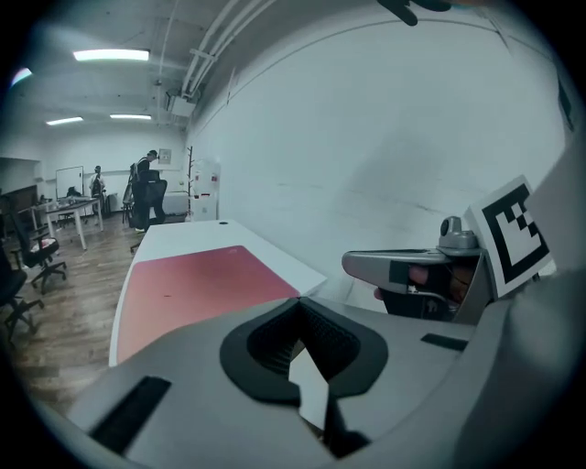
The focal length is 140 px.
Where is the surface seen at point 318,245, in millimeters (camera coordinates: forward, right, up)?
(718, 124, -71)

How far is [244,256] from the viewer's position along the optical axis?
534mm

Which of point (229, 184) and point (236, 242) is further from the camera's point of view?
point (229, 184)

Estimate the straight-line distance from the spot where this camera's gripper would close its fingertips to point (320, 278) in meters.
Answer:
0.389

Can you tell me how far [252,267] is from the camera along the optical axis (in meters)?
0.474

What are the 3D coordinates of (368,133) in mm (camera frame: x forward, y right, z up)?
(475, 315, 423)

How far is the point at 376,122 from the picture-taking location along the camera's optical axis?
440 millimetres

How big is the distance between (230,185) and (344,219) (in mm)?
1233

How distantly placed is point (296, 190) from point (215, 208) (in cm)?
131.6

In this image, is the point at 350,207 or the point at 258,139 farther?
the point at 258,139

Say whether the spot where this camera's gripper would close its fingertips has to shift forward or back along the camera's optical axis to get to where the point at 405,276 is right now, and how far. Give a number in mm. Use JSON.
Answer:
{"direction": "back", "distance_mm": 21}

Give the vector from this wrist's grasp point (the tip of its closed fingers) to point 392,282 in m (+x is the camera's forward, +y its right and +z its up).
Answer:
(-0.012, 0.074, 0.011)

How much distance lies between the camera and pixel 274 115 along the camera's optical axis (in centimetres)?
81.9

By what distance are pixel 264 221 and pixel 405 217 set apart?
0.855 meters

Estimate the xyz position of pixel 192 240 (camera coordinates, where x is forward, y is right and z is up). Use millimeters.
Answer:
(595, -501, -39)

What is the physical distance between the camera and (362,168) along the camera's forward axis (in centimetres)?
52.3

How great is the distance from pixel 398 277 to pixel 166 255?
0.674 meters

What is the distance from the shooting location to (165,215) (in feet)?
7.631

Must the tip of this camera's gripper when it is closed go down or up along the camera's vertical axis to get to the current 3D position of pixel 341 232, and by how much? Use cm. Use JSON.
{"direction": "up", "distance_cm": 5.5}

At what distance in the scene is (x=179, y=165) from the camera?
3.809m

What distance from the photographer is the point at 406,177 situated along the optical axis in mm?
415

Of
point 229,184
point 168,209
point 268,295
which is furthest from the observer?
point 168,209

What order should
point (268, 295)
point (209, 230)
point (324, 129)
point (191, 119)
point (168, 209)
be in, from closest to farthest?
point (268, 295)
point (324, 129)
point (209, 230)
point (168, 209)
point (191, 119)

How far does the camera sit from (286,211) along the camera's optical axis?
2.775ft

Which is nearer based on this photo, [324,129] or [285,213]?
[324,129]

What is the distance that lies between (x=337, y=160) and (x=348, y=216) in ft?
0.878

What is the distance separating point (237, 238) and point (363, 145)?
75.4 centimetres
